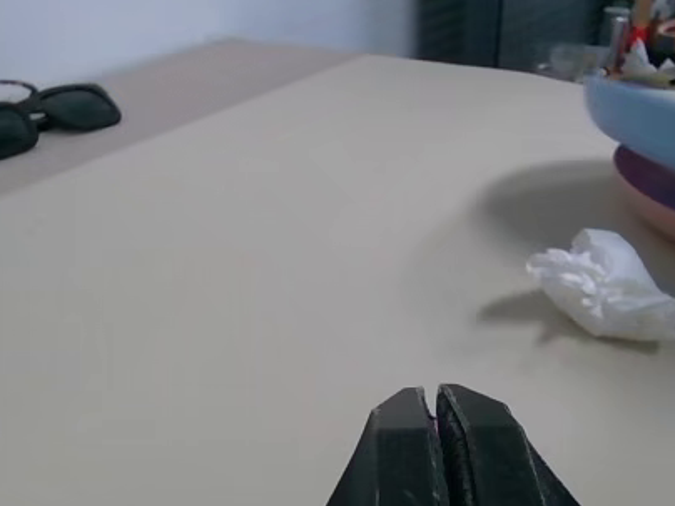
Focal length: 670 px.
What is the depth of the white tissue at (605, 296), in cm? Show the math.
Real size ≈ 3.7 cm
Edges: (576, 321), (642, 265)
Apparent size = sqrt((642 - 576)^2 + (321 - 265)^2) = 87 px
Depth = focal length * real size / apparent size = 670 * 3.7 / 87 = 28.5 cm
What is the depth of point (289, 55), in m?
0.748
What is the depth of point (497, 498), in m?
0.067
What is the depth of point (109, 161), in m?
0.472
